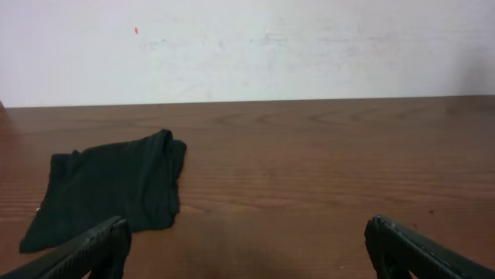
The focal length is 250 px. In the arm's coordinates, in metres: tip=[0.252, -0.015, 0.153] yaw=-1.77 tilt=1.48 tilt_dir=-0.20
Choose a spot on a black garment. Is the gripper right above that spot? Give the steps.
Black garment: pixel (114, 180)
Where the gripper would land: below the image
Error right in the image ~ -0.182 m
Error up in the image ~ 0.197 m
Image right, in the arm's axes = (cos(yaw), sin(yaw)) = (cos(-1.77), sin(-1.77)) = (-0.198, -0.980)
Image up, in the arm's axes = (-sin(yaw), cos(yaw)) = (0.980, -0.198)
Move = error right * image right + error up * image up = -0.182 * (-0.198, -0.980) + 0.197 * (0.980, -0.198) = (0.229, 0.139) m
Goal = tip + move = (0.252, -0.015) + (0.229, 0.139) = (0.481, 0.124) m
Distance to move = sqrt(0.229**2 + 0.139**2) = 0.268 m
Lined up (within 0.02 m)? 0.268 >= 0.02, so no
